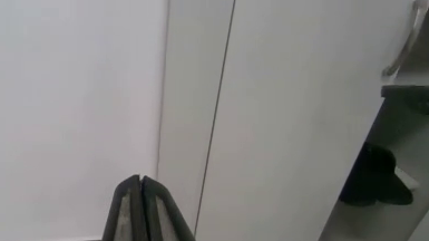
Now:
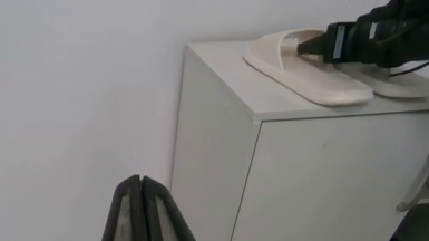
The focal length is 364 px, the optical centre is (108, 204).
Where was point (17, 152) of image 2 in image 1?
[8, 58]
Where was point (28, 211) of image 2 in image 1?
[20, 127]
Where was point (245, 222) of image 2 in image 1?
[226, 78]
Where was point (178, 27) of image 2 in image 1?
out of view
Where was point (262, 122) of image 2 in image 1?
out of view
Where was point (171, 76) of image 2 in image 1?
out of view
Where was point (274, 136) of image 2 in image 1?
out of view
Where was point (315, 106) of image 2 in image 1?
out of view
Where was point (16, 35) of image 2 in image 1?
out of view
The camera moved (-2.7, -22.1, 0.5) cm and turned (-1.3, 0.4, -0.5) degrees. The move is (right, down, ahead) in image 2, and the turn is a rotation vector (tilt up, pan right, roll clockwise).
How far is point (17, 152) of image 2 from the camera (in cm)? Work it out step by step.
Match in image 1: (8, 58)
Lens distortion: small
Corrected for the turn = (8, 58) rotated by (1.3, -0.4, 0.5) degrees = (6, 47)
Disparity in y = 47 - 152 = -105 px
Pixels from centre = 47 - 204 = -157 px
Depth = (focal length * move down - pixels from centre * move ahead) / disparity = (364 * (-22.1) - (-157) * 0.5) / (-105) = (-8044.4 - (-78.5)) / (-105) = -7965.9 / (-105) = 75.9 cm
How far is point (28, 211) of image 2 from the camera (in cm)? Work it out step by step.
Match in image 1: (20, 127)
Lens distortion: small
Corrected for the turn = (20, 127) rotated by (1.3, -0.4, 0.5) degrees = (18, 117)
Disparity in y = 117 - 211 = -94 px
Pixels from centre = 117 - 204 = -87 px
Depth = (focal length * move down - pixels from centre * move ahead) / disparity = (364 * (-22.1) - (-87) * 0.5) / (-94) = (-8044.4 - (-43.5)) / (-94) = -8000.9 / (-94) = 85.1 cm
